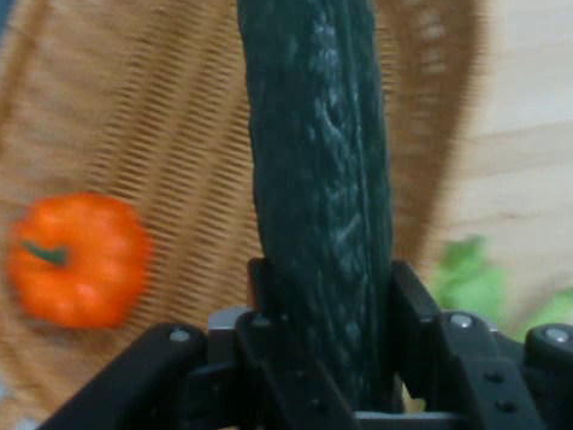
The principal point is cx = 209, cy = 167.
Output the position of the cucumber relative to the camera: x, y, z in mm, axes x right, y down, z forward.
(23, -5, 152)
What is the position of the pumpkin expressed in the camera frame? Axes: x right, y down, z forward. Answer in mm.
(-75, 53, 417)
